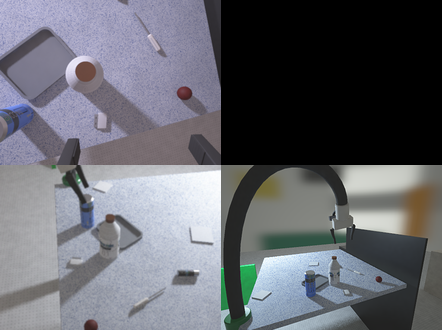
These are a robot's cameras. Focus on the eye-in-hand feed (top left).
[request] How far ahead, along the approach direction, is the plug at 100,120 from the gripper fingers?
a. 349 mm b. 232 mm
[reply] b
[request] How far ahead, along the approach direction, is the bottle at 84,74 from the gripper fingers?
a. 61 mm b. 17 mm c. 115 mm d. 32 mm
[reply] c
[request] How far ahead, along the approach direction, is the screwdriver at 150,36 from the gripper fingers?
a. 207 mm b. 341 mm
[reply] b
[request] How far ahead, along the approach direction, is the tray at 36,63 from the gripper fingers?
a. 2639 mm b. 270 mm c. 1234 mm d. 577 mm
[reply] b
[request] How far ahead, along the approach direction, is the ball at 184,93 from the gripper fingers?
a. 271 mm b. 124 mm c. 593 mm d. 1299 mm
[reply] a
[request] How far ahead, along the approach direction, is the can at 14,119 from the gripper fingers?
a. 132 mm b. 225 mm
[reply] a
